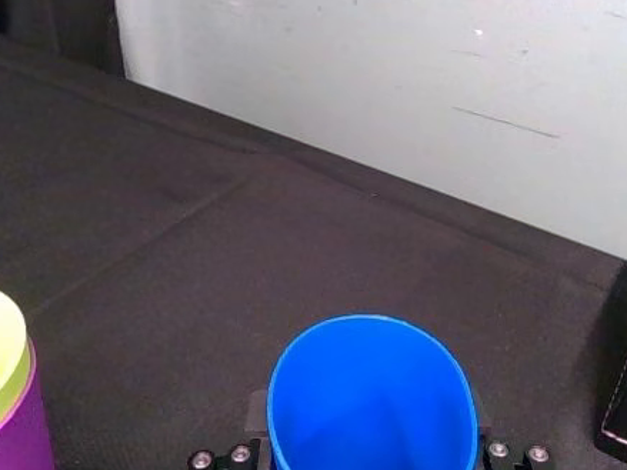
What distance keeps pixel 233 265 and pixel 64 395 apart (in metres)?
0.113

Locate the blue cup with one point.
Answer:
[367,422]

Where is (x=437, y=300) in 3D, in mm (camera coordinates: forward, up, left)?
(308, -36, -68)

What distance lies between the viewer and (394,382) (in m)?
0.182

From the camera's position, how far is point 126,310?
0.294 m

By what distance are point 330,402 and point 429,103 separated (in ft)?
1.745

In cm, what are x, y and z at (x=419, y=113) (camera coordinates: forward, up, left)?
(67.2, 14.6, -12.7)

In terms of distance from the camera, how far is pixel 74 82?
0.537 metres

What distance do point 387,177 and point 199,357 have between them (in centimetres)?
20.4

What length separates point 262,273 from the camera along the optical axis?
12.69 inches

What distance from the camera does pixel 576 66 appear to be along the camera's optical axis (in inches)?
21.34

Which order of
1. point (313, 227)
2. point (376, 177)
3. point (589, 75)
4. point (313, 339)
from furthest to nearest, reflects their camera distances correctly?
point (589, 75) > point (376, 177) > point (313, 227) > point (313, 339)

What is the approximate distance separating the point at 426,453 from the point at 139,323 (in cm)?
16.6

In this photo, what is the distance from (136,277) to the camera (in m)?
0.316

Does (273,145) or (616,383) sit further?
(273,145)

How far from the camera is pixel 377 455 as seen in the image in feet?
0.638

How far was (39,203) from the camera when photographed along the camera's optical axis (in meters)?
0.372
